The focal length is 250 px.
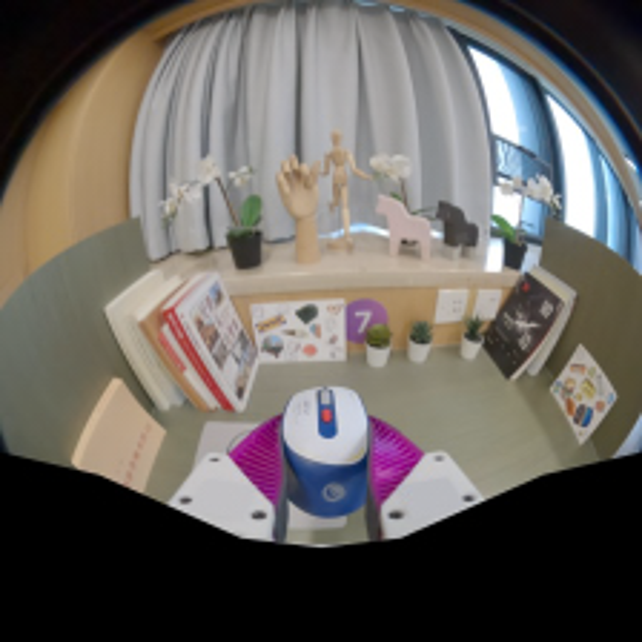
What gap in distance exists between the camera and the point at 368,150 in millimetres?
737

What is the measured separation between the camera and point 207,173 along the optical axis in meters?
0.402

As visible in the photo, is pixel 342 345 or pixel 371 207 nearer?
pixel 342 345

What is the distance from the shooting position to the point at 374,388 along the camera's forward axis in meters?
0.511

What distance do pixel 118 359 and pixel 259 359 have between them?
339mm

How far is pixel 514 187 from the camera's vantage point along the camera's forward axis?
445 mm

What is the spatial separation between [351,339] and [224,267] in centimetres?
36.4

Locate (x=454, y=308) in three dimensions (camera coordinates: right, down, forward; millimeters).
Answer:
(327, -30, 557)

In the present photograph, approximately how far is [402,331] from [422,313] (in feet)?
0.211

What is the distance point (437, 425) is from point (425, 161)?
0.831 meters

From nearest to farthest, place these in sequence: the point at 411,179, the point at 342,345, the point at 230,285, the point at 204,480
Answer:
the point at 204,480, the point at 230,285, the point at 342,345, the point at 411,179

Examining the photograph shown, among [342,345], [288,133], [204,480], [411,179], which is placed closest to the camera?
[204,480]

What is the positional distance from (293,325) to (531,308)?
59.7cm

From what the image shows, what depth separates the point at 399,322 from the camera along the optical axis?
575 millimetres

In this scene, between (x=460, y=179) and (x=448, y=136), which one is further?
(x=460, y=179)

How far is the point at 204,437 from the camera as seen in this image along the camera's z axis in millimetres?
406

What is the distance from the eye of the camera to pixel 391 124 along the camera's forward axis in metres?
0.650

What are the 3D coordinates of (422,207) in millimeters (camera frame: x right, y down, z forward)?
(365, -405, 788)

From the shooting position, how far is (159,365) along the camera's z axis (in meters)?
0.418

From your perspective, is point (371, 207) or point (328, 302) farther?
point (371, 207)

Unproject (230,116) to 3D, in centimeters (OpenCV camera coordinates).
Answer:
(-31.9, -71.6, 60.6)

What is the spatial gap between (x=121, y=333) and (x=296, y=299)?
379 mm

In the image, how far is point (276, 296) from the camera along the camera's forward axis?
541 mm
